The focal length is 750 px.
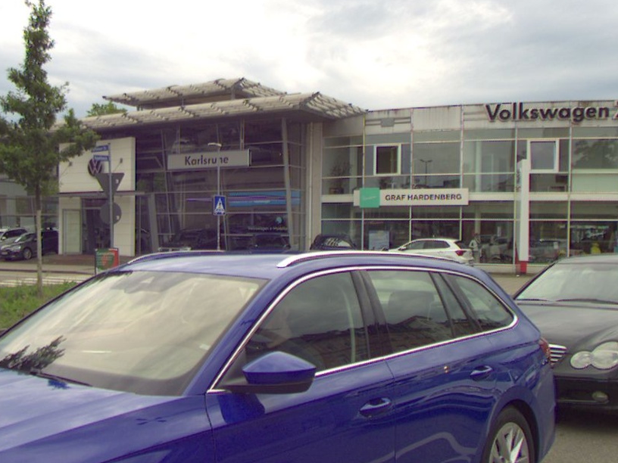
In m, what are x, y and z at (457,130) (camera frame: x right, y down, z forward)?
(6.63, -4.49, 37.34)

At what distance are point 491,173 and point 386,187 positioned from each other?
4.60 meters

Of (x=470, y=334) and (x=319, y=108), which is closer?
(x=470, y=334)

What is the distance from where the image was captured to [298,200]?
3866 centimetres

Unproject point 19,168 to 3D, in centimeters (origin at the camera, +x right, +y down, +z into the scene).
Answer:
(-650, -139, 1611)

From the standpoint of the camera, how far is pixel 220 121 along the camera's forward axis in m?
38.1

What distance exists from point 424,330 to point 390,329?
0.23 metres

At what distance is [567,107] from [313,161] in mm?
11121

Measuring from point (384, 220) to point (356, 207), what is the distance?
15.7ft

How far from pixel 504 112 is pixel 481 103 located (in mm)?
1004

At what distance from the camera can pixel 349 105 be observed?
35634 millimetres

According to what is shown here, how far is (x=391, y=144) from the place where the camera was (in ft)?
135

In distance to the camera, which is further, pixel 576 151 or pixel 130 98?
pixel 130 98

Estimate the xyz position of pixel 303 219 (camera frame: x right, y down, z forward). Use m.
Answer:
(-0.41, -0.58, 38.73)

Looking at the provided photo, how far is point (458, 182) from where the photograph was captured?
39774mm

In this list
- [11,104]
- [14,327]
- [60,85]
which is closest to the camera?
[14,327]

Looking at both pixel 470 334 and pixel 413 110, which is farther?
pixel 413 110

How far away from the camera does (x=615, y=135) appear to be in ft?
123

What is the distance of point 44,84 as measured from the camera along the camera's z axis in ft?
52.3

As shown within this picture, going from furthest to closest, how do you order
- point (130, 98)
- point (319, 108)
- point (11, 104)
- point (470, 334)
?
point (130, 98) → point (319, 108) → point (11, 104) → point (470, 334)

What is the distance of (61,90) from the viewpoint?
1665cm

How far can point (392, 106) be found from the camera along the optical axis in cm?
3690

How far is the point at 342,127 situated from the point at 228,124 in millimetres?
7262
